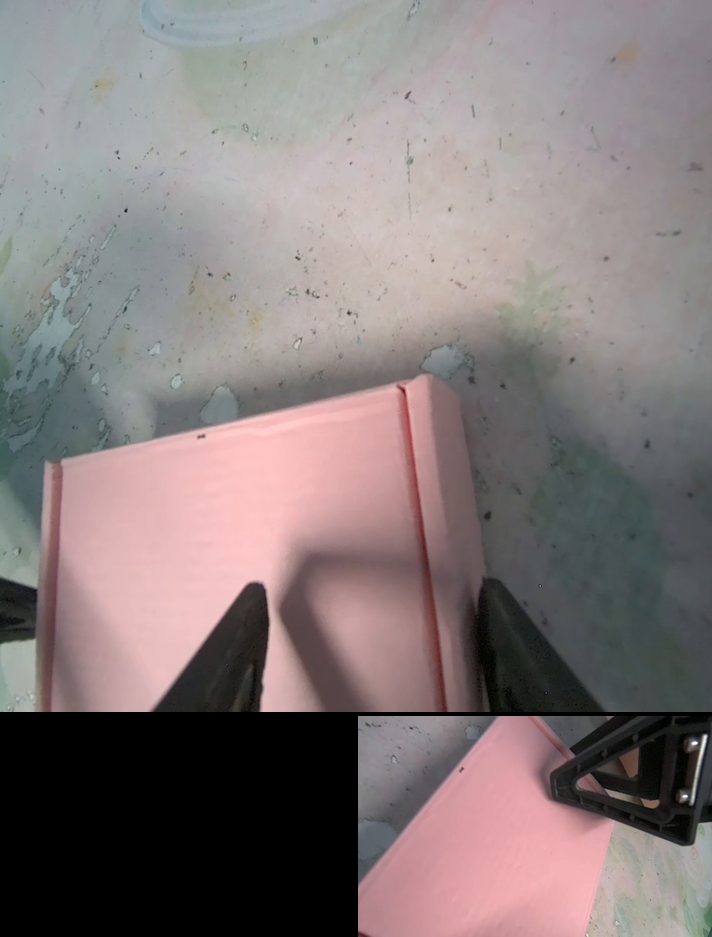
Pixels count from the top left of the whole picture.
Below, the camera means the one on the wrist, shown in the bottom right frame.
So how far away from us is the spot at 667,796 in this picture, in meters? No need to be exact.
0.11 m

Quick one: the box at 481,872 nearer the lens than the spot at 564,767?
Yep

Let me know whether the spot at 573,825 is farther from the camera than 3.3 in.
Yep

